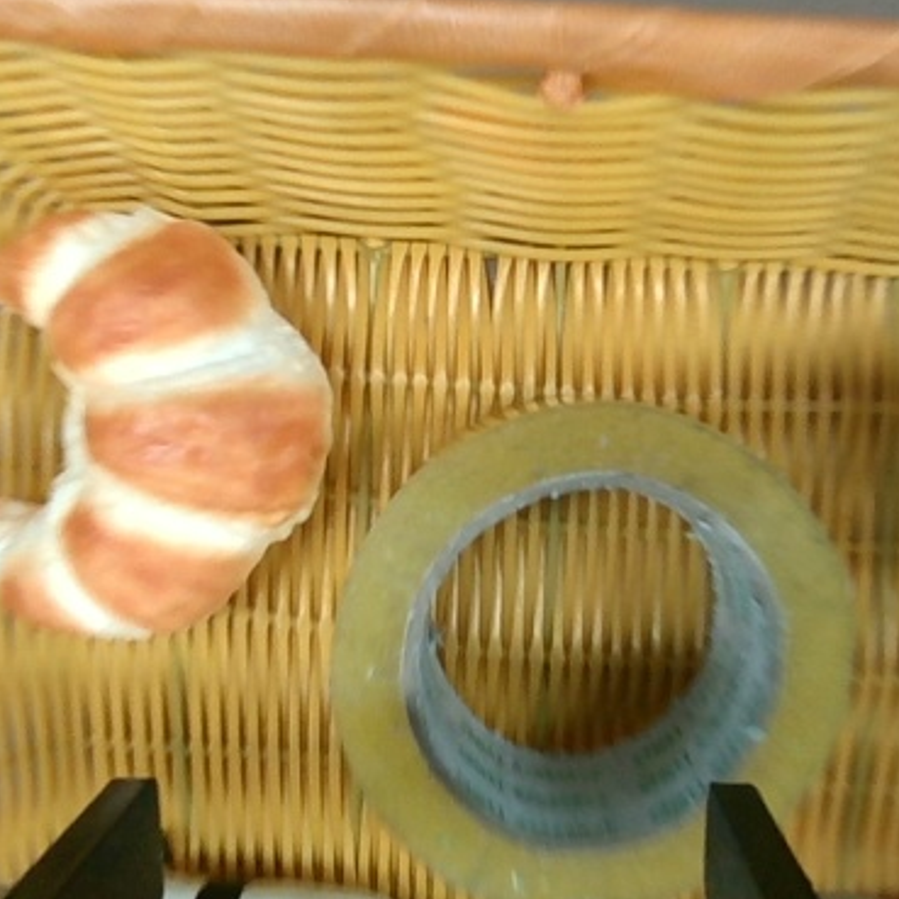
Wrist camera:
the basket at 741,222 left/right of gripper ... right
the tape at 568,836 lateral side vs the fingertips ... right
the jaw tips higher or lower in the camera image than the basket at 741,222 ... lower
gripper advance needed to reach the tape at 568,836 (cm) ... 4
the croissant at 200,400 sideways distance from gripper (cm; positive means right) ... -5
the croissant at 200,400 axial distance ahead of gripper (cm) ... 4
